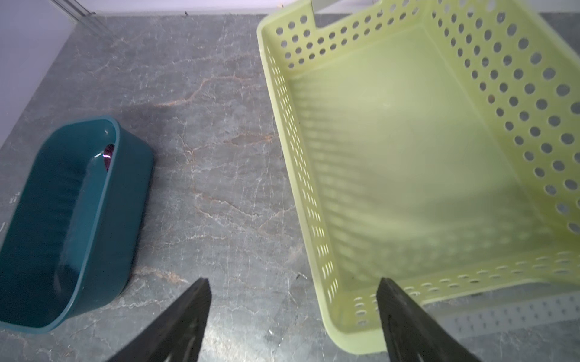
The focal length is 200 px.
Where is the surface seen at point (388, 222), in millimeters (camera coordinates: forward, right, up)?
(209, 97, -47)

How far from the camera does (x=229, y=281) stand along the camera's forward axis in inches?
9.47

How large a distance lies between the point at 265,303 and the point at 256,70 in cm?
30.3

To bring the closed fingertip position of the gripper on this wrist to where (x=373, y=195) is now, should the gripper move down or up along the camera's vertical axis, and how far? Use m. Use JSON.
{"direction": "up", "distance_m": 0.029}

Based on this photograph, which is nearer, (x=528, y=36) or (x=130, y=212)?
(x=528, y=36)

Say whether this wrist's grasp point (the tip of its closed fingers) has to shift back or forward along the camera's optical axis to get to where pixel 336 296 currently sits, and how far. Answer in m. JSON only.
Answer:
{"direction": "forward", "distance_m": 0.075}

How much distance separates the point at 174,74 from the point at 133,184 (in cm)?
20.7

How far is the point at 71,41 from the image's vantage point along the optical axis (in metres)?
0.510

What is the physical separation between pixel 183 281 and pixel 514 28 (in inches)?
16.09

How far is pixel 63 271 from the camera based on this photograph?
0.305 metres

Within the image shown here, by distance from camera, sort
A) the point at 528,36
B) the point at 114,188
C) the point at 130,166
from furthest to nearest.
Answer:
the point at 130,166, the point at 114,188, the point at 528,36

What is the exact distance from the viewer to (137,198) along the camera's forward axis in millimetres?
278

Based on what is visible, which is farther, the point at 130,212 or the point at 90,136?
the point at 90,136

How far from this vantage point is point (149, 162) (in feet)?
1.006

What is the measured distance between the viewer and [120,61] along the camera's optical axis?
0.428m

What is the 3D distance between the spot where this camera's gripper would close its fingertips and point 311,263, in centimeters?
5.1

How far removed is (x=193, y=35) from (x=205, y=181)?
283 millimetres

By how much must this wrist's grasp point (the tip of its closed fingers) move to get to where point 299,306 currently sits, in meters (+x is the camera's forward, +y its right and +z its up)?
(0.119, 0.008, -0.080)

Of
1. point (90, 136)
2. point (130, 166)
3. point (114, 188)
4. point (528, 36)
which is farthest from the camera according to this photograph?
point (90, 136)

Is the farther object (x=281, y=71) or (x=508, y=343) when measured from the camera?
(x=281, y=71)

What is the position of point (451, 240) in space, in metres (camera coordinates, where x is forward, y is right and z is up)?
(0.191, 0.148, -0.058)

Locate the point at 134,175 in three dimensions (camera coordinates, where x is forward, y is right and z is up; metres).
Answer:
(0.277, -0.216, -0.001)

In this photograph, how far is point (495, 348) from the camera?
0.168m

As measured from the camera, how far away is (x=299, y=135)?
254 millimetres

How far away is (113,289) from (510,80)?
1.534 feet

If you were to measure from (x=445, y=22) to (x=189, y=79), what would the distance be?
373 millimetres

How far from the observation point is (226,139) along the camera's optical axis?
0.978ft
